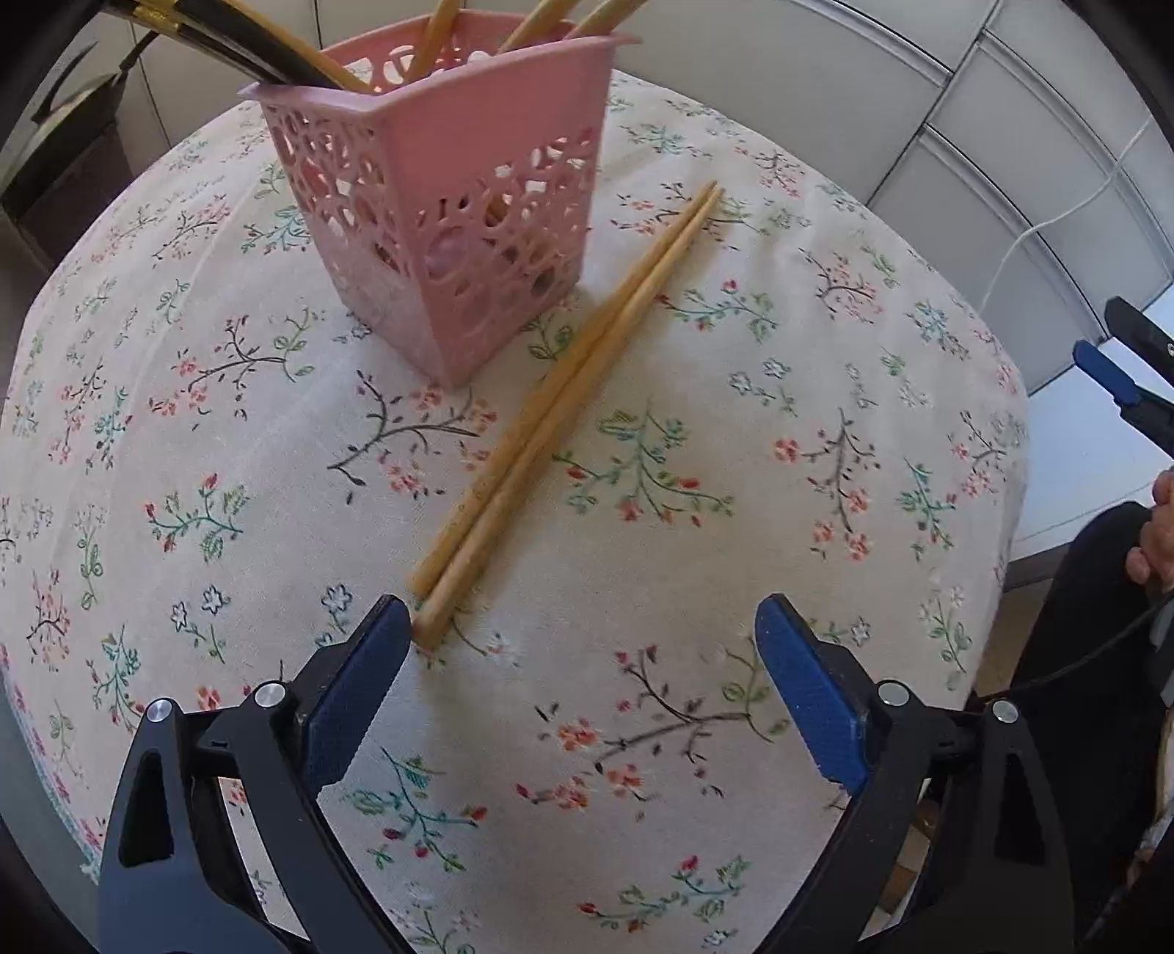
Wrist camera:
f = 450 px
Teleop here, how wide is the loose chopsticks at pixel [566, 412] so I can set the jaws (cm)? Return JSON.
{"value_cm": 1.7}
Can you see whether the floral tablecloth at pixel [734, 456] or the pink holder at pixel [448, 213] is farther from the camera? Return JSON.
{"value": "floral tablecloth"}
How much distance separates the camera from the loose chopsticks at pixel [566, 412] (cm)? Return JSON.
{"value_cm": 13.7}
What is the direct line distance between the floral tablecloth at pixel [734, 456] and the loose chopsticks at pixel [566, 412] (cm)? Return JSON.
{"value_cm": 5.8}
